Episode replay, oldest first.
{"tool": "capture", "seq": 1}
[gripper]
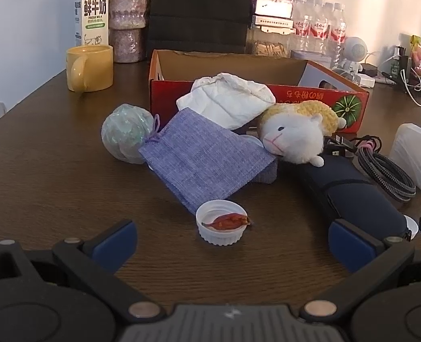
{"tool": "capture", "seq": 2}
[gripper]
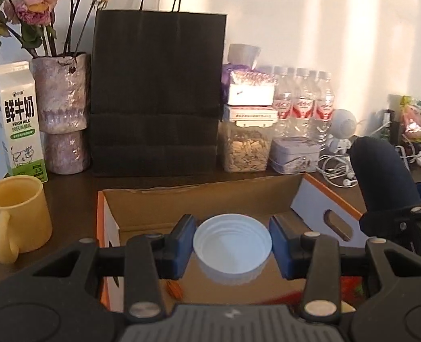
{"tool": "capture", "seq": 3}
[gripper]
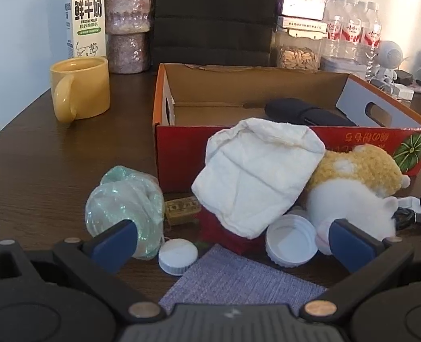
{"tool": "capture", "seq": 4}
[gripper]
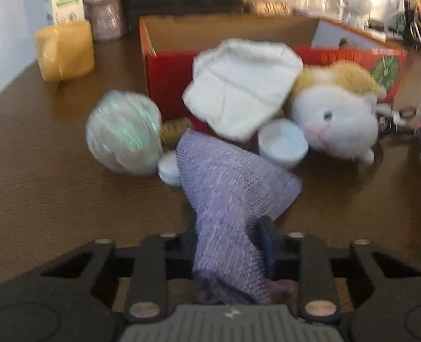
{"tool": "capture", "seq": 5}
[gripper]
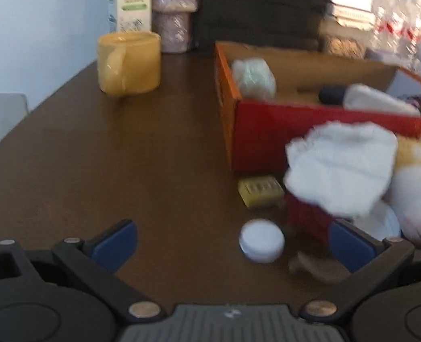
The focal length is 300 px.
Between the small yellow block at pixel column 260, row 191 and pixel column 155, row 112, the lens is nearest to the small yellow block at pixel column 260, row 191.
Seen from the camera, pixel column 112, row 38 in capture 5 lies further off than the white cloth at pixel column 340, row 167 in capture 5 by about 8.5 in.
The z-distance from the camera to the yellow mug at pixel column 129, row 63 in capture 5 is 15.0 in.
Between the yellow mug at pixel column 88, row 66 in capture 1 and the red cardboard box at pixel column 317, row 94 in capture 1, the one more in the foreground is the red cardboard box.
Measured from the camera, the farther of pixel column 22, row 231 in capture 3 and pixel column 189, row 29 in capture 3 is pixel column 189, row 29 in capture 3.
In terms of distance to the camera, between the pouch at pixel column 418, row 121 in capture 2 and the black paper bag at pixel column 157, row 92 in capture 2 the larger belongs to the pouch.
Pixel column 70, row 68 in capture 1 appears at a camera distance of 19.5 in.
